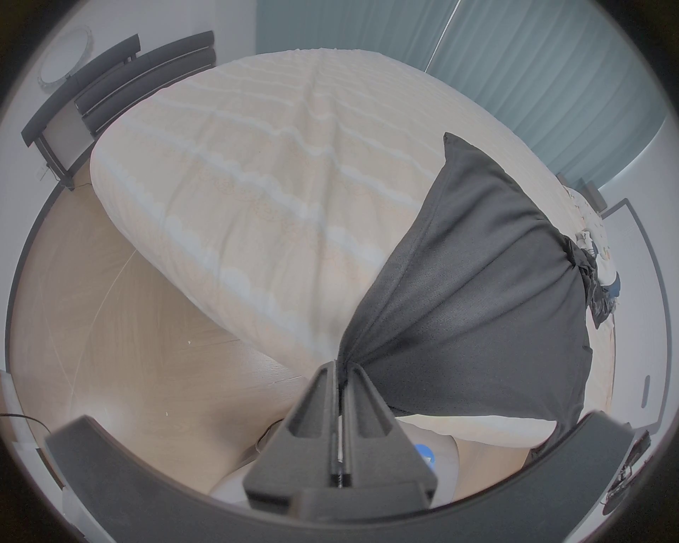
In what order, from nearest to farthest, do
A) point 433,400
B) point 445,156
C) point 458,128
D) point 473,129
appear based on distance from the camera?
point 433,400, point 445,156, point 458,128, point 473,129

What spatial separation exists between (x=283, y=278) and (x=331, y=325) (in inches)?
1.82

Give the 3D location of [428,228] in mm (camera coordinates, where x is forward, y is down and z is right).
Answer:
(151, -38, 80)

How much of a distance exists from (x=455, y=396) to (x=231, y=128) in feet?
1.180

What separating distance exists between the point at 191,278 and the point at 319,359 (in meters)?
0.116

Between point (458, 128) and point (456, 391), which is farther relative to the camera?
point (458, 128)

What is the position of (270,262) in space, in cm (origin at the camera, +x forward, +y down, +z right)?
(12.5, -0.7, -4.8)

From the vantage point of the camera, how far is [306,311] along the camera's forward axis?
4.77 inches

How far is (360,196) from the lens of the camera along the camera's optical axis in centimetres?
16.2

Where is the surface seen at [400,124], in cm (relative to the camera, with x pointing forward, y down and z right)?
(23.6, -23.4, 9.8)

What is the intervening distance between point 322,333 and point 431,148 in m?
0.294

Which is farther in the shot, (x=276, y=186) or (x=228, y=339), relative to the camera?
(x=228, y=339)

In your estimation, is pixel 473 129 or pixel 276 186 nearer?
pixel 276 186

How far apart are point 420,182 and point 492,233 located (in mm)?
99

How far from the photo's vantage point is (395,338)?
0.124 metres

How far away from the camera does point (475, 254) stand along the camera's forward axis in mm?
149

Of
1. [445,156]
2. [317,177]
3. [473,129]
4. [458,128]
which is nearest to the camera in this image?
[317,177]

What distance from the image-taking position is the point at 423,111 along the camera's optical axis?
295 mm

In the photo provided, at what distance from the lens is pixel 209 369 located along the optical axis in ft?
1.475

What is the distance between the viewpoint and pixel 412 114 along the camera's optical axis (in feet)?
0.882

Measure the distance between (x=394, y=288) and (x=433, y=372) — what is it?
0.075 meters

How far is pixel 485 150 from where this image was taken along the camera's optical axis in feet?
0.997

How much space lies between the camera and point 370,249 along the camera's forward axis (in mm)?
145
